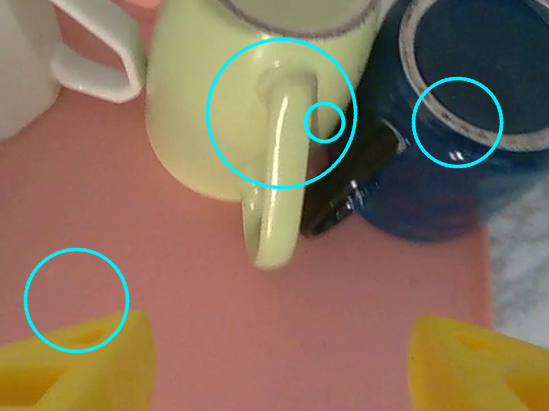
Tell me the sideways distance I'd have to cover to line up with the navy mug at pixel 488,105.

Right by 6.6 cm.

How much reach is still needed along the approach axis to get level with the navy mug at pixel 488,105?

9.0 cm.

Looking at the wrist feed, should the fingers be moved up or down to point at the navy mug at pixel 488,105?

Up.

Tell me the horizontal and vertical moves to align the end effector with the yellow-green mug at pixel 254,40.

Left by 0.9 cm, up by 3.7 cm.

